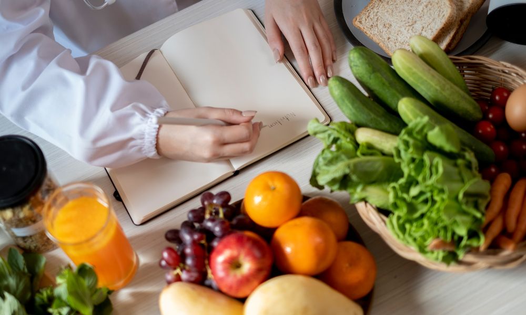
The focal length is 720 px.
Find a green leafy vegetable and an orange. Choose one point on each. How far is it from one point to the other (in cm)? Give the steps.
Green leafy vegetable: pixel (436, 191), depth ≈ 73.3 cm
Orange: pixel (304, 246), depth ≈ 78.0 cm
Gap in the image plane ≈ 14.5 cm
Depth gap = 78.0 − 73.3 = 4.7 cm
Total distance = √(gap in the image plane² + depth gap²) = √(14.5² + 4.7²) = 15.2 cm
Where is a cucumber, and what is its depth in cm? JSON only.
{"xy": [437, 119], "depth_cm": 80.4}
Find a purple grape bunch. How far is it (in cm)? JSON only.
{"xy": [201, 239], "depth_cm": 81.5}
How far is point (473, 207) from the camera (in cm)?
73.3
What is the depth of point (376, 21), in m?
1.046
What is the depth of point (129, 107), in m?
0.979
